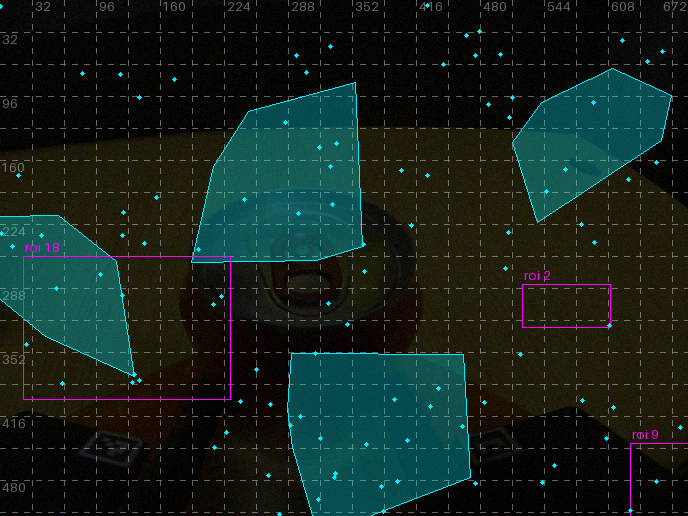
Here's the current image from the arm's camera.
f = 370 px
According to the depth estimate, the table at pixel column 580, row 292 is 23 centimetres from the camera.
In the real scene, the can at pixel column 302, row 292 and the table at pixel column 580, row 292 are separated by 24 centimetres, point to point.
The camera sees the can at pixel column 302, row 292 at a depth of 9 centimetres.
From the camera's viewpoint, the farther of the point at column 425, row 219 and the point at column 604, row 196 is the point at column 604, row 196.
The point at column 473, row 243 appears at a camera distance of 27 centimetres.
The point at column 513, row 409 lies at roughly 10 centimetres from the camera.
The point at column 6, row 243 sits 21 centimetres from the camera.
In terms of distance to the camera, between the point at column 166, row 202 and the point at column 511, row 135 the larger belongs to the point at column 511, row 135.
